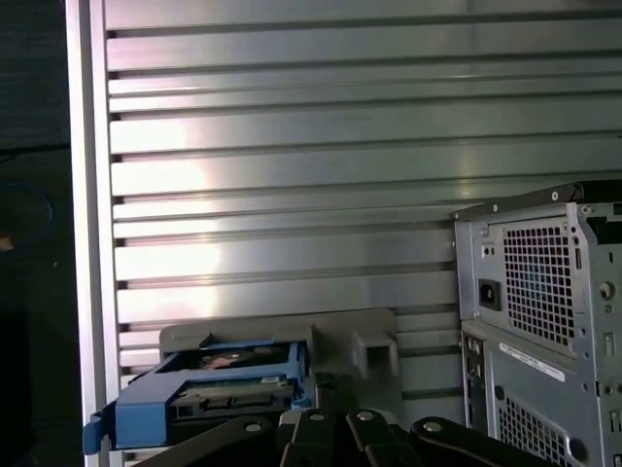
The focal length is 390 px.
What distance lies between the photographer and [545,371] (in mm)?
231

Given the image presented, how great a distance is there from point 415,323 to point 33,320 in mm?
1229

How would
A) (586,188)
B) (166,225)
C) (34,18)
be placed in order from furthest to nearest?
1. (34,18)
2. (166,225)
3. (586,188)

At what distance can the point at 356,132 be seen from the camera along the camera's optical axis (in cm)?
36.5

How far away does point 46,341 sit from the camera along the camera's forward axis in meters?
1.141

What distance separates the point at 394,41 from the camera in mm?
368

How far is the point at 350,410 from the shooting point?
0.414 feet

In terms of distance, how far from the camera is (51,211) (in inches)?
45.84

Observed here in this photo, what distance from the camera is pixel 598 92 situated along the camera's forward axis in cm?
37.3

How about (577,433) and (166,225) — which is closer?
(577,433)

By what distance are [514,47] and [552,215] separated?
0.222 m

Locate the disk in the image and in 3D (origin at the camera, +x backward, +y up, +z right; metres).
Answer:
[227,389], at (-0.219, -0.087, -0.048)

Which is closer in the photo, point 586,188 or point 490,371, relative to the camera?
point 586,188

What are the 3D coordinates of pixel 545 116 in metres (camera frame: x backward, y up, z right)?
(-0.371, 0.119, 0.229)

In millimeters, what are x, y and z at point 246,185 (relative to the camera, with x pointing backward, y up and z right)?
(-362, 50, -61)

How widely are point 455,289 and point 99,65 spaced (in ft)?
1.309

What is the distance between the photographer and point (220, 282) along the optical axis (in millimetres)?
359

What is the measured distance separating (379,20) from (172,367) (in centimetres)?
35.8
